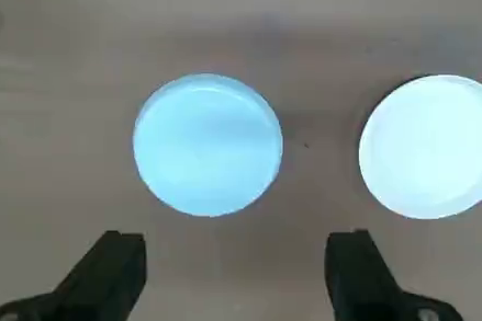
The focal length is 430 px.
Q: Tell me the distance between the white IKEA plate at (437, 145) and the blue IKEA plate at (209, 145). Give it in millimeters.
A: About 280 mm.
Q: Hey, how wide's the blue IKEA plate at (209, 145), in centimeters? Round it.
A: About 18 cm.
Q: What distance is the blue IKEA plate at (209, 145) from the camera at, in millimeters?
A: About 495 mm.
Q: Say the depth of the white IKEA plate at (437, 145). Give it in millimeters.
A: About 524 mm.
